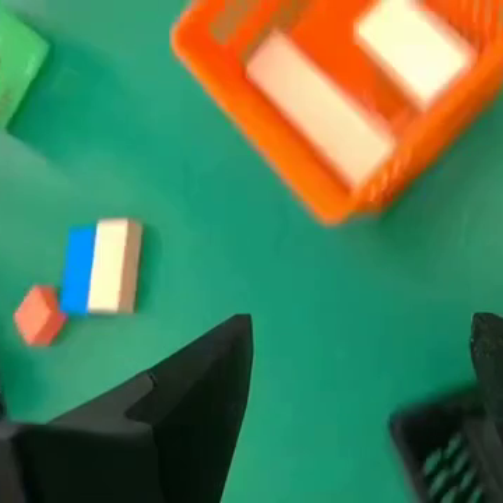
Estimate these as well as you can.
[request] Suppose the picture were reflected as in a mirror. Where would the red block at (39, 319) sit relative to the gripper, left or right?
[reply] Right.
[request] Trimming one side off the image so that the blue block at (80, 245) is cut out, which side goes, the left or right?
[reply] Left.
